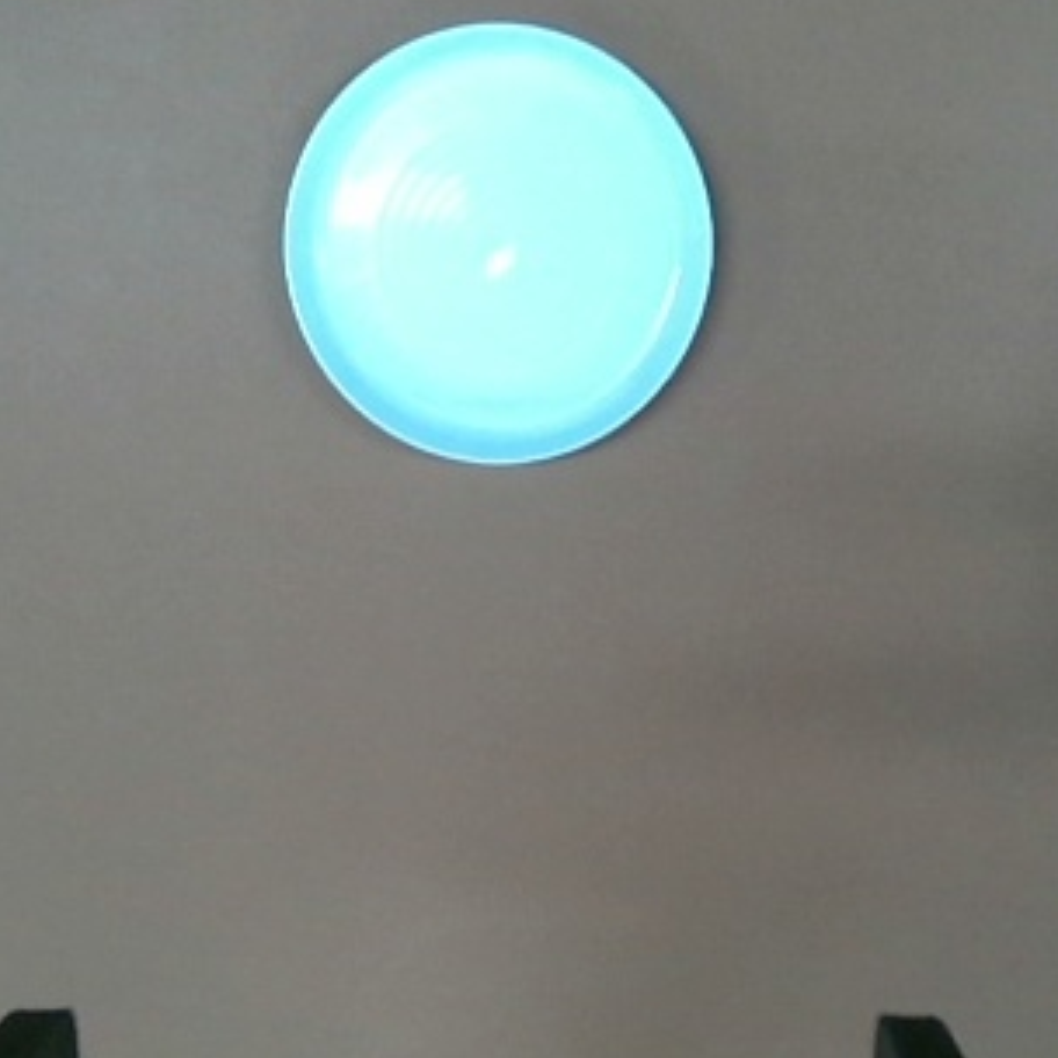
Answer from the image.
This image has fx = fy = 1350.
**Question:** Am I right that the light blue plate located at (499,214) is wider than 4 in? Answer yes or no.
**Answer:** yes

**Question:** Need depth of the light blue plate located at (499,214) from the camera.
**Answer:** 0.587 m.

